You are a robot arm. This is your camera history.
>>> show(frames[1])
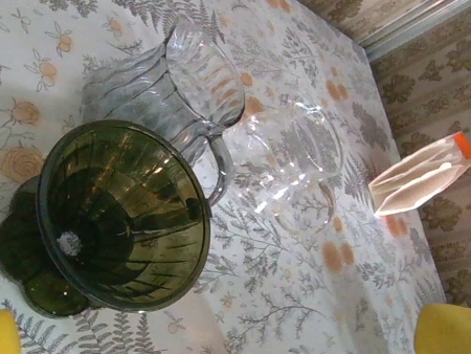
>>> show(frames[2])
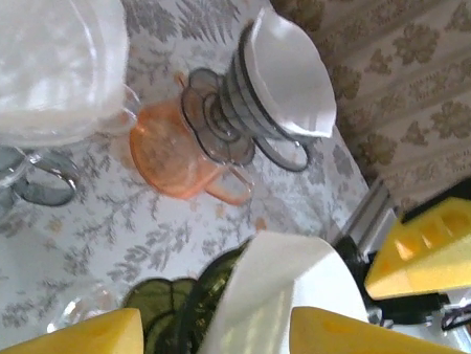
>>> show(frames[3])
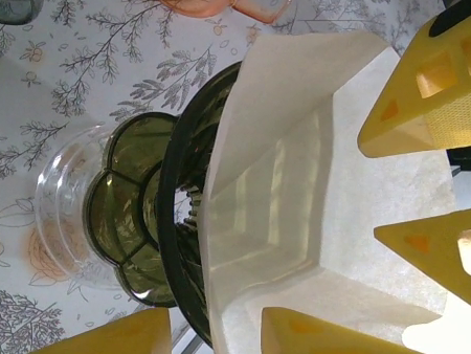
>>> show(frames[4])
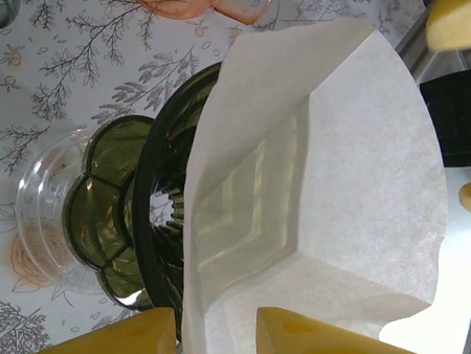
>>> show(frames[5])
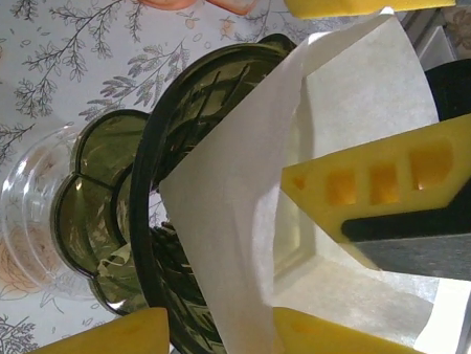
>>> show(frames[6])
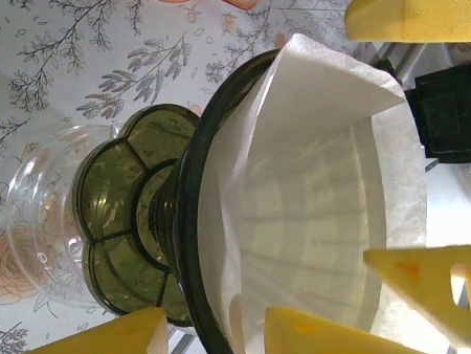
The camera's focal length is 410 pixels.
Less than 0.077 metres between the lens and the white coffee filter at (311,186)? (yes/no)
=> no
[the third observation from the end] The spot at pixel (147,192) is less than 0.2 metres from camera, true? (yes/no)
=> yes
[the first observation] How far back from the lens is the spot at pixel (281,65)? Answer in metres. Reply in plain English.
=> That's 0.587 metres.
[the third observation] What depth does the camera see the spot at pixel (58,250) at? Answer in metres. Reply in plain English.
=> 0.254 metres.
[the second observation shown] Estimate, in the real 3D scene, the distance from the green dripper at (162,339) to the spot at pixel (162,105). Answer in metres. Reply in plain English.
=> Straight line: 0.275 metres.
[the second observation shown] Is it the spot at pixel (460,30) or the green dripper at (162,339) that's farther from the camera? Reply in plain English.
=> The spot at pixel (460,30) is more distant.
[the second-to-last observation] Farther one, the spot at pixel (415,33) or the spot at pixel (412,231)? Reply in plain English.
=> The spot at pixel (415,33) is further away.
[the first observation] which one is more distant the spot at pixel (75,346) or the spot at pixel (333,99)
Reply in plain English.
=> The more distant is the spot at pixel (333,99).
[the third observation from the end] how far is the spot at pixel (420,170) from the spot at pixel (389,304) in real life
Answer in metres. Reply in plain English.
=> About 0.049 metres, straight-line.
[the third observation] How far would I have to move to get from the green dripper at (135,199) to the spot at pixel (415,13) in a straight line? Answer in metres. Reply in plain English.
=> I'd say 0.512 metres.
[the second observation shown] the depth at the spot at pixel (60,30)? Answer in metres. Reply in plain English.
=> 0.200 metres, roughly.
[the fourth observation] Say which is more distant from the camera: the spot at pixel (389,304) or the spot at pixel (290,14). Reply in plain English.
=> That's the spot at pixel (290,14).
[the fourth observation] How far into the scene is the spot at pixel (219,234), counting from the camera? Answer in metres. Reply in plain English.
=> I'd say 0.164 metres.
